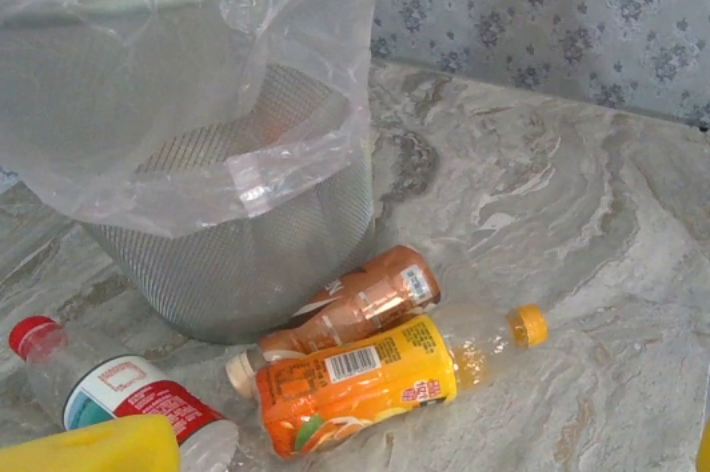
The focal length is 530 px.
Which way, left or right, should the red-capped bottle at pixel [122, 395] be dragged across the image to reach the orange-labelled bottle at pixel [357, 388]?
Right

In this view, is the brown bottle at pixel [375, 303] located to the left of the fingertips? Return a boolean.
True

After the gripper moves 8 cm in its pointing direction, are the fingertips beyond the point level with the red-capped bottle at pixel [122, 395]? Return a boolean.
False

Moving the orange-labelled bottle at pixel [357, 388] toward the brown bottle at pixel [375, 303]: up or down, as seen in the picture?
Up

